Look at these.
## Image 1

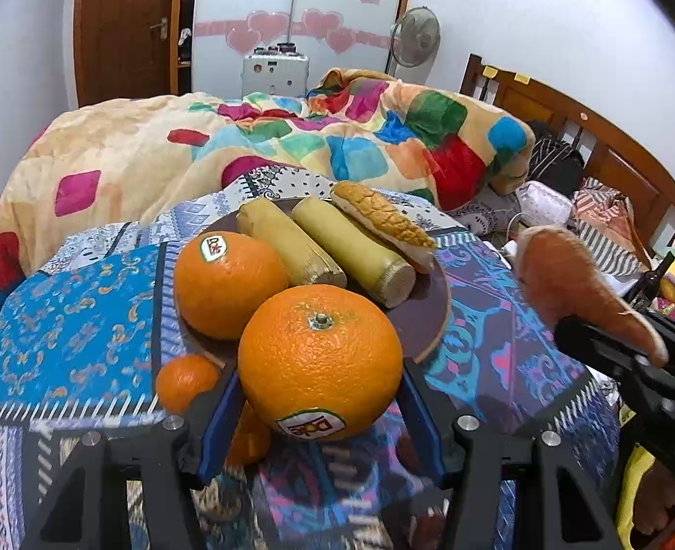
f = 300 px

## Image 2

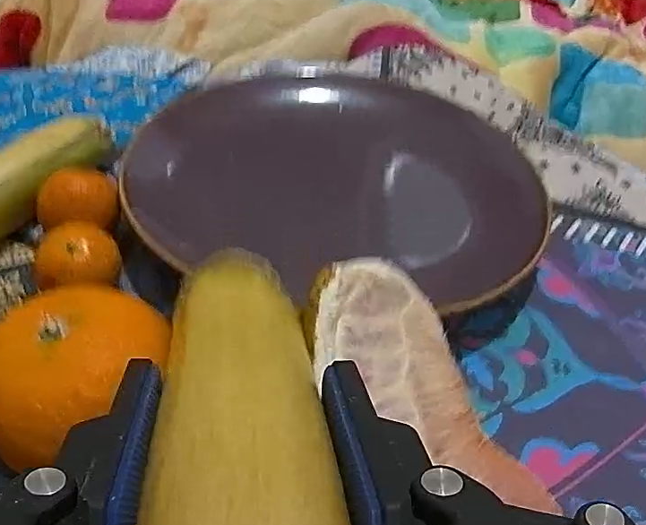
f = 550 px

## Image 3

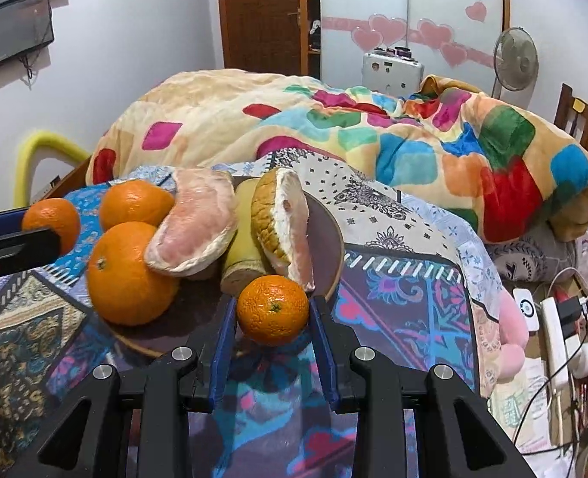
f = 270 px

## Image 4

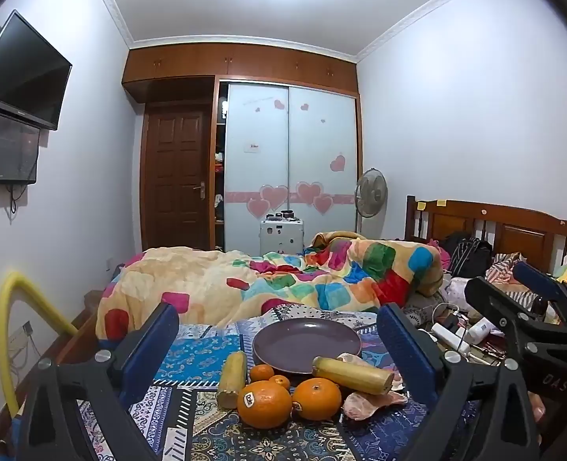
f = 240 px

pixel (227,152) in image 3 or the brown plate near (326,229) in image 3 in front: brown plate near (326,229) in image 3
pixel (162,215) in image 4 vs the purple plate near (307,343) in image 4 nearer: purple plate near (307,343) in image 4
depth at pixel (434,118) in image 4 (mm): 1397
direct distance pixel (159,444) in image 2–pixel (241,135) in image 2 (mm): 215
